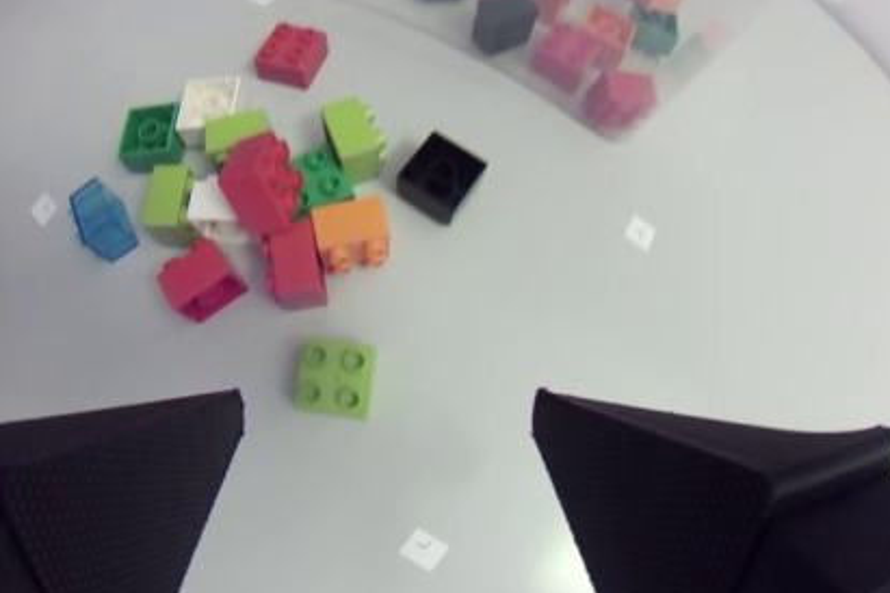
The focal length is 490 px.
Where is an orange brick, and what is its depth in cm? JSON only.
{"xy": [349, 223], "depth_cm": 20.8}
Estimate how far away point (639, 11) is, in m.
0.168
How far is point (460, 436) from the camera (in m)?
0.215
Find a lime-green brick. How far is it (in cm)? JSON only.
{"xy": [354, 137], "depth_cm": 22.0}
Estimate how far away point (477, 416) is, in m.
0.217
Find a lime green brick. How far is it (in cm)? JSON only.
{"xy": [237, 126], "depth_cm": 22.1}
